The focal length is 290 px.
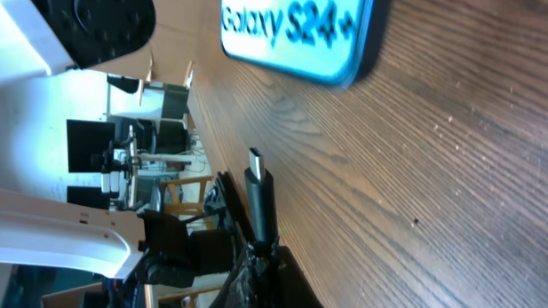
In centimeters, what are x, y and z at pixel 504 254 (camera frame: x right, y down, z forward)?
(13.2, 5.8, 16.3)

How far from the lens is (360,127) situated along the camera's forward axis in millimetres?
262

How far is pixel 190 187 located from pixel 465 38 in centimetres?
303.1

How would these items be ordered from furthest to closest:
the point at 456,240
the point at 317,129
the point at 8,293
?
the point at 8,293
the point at 317,129
the point at 456,240

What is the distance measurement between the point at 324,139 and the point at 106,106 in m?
4.25

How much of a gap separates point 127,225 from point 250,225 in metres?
0.18

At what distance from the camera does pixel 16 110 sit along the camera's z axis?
347.8cm

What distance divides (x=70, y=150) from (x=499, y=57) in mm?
3642

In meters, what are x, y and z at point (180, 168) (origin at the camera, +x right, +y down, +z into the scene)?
(-1.154, 0.177, 3.571)

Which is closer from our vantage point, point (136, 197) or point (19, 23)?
point (19, 23)

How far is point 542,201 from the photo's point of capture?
0.491ft

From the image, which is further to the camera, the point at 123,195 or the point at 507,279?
the point at 123,195

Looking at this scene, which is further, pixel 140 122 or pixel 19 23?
pixel 140 122

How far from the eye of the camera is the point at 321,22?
0.07 m

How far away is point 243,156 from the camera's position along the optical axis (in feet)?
1.61

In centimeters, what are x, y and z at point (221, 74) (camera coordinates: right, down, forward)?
(-11.0, -16.8, 60.8)

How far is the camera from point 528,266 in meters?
0.15

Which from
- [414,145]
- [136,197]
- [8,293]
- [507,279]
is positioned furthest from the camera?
[8,293]

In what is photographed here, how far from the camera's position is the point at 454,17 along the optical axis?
0.632ft

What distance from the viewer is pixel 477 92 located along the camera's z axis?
0.18 metres

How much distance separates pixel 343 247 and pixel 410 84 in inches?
6.20

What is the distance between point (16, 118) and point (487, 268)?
4.69 metres

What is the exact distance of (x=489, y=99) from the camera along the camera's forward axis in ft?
0.56
